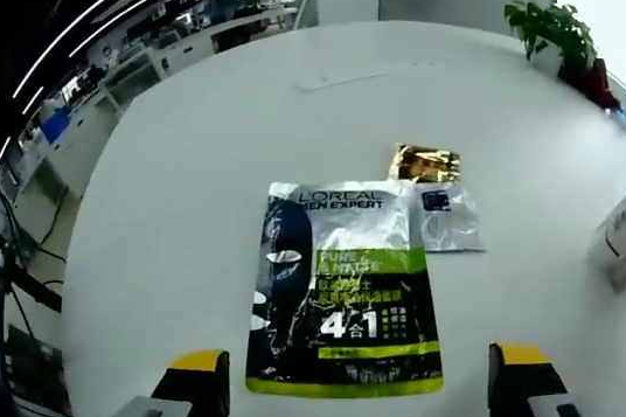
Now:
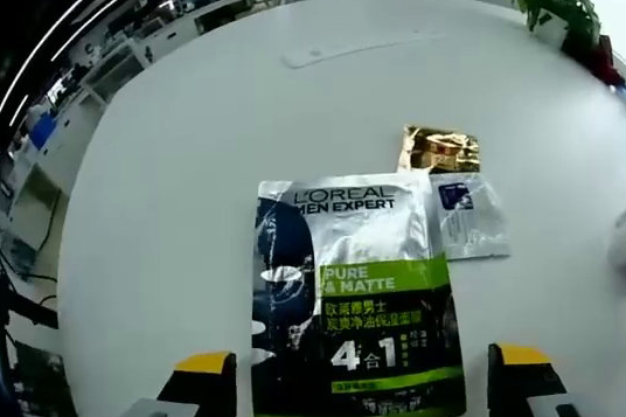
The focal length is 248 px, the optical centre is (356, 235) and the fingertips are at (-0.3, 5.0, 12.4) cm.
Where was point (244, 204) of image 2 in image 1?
[253, 202]
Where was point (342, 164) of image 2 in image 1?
[340, 173]
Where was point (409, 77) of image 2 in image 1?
[406, 102]
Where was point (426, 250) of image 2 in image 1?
[408, 242]
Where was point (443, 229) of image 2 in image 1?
[423, 226]
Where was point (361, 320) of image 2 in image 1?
[348, 295]
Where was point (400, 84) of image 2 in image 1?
[397, 108]
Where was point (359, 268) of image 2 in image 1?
[349, 253]
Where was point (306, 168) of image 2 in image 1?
[308, 175]
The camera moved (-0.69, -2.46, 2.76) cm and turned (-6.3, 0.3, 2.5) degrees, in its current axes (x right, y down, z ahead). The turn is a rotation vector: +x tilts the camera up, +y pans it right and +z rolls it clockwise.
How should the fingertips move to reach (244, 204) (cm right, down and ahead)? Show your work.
Match in image 1: (253, 202)
Lens distortion: small
Corrected for the turn = (253, 202) rotated by (6.3, -0.3, -2.5) degrees = (247, 178)
Shift in y = 178 − 204 = -26 px
Pixels from centre = 178 − 235 = -57 px
Depth = (focal length × move down − pixels from centre × move ahead) ÷ shift = (248 × (-2.46) − (-57) × 2.76) ÷ (-26) = (-610.08 − (-157.32)) ÷ (-26) = -452.76 ÷ (-26) = 17.4 cm
Right of the camera ≈ -8.5 cm
Down from the camera ≈ -2.4 cm
Offset = (right, down, depth) − fingertips = (-8.5, -2.4, 17.4) − (-0.3, 5.0, 12.4) = (-8.2, -7.4, 5.0) cm
Between the fingers? no
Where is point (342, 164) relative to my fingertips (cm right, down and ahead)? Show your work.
Match in image 1: (340, 173)
Lens distortion: small
Corrected for the turn = (340, 173) rotated by (6.3, -0.3, -2.5) degrees = (335, 144)
Shift in y = 144 − 164 = -20 px
Pixels from centre = 144 − 235 = -91 px
Depth = (focal length × move down − pixels from centre × move ahead) ÷ shift = (248 × (-2.46) − (-91) × 2.76) ÷ (-20) = (-610.08 − (-251.16)) ÷ (-20) = -358.92 ÷ (-20) = 17.9 cm
Right of the camera ≈ -1.0 cm
Down from the camera ≈ -5.3 cm
Offset = (right, down, depth) − fingertips = (-1.0, -5.3, 17.9) − (-0.3, 5.0, 12.4) = (-0.7, -10.3, 5.5) cm
Between the fingers? no
